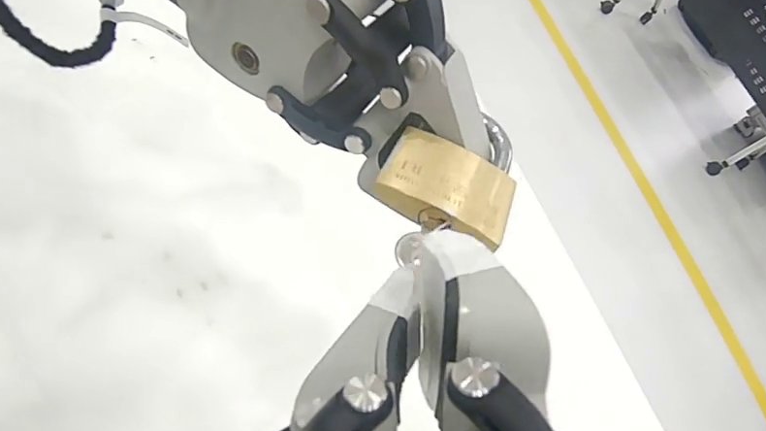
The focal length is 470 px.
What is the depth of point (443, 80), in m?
0.17
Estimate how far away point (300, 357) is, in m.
0.34
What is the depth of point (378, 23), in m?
0.17
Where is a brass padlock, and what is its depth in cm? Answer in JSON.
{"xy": [446, 187], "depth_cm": 17.5}
